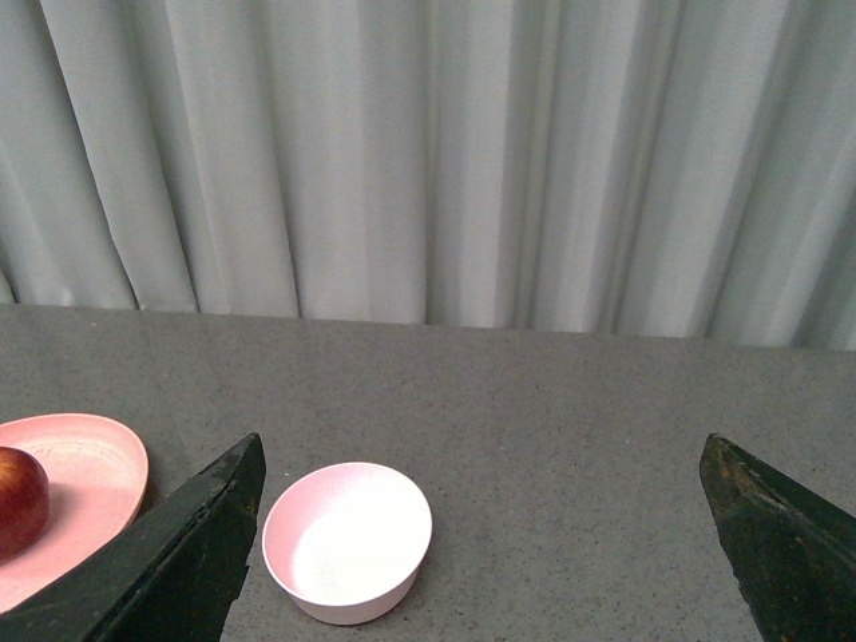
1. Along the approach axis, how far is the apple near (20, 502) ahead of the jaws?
Depth-wise, along the approach, the apple near (20, 502) lies in front of the fingers by 20 centimetres.
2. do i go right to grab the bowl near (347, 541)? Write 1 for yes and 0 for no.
0
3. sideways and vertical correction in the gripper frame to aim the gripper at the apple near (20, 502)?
The in-plane displacement from the gripper axis to the apple near (20, 502) amounts to 31 centimetres to the left and 24 centimetres down.
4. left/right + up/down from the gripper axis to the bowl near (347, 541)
To line the gripper up with the bowl near (347, 541) in its own frame, it should move 7 centimetres to the left and 30 centimetres down.
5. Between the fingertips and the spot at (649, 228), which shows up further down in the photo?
The fingertips are further down in the photo.
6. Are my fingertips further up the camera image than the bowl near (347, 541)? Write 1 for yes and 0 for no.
1.
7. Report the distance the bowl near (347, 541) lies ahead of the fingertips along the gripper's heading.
The gripper's remaining advance to be level with the bowl near (347, 541) is 21 centimetres.
